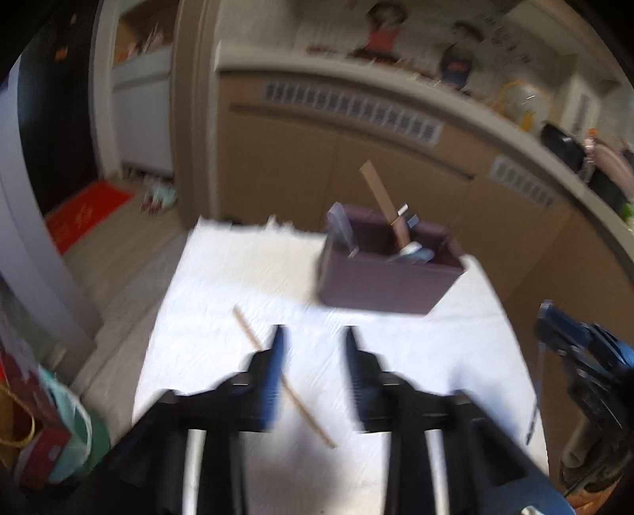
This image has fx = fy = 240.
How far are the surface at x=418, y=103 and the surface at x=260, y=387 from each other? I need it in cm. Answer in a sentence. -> Going straight from the surface at x=418, y=103 to the surface at x=260, y=387 covers 76.1 cm.
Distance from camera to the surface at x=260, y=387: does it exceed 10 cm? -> No
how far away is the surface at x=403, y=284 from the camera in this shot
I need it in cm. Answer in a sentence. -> The depth of the surface at x=403, y=284 is 29.1 cm.
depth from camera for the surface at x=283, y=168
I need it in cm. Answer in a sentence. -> The range from the camera to the surface at x=283, y=168 is 84.4 cm.
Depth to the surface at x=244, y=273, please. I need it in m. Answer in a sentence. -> The surface at x=244, y=273 appears at a camera distance of 0.348 m.
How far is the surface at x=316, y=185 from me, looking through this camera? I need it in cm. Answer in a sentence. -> In camera coordinates, the surface at x=316, y=185 has a depth of 84.7 cm.
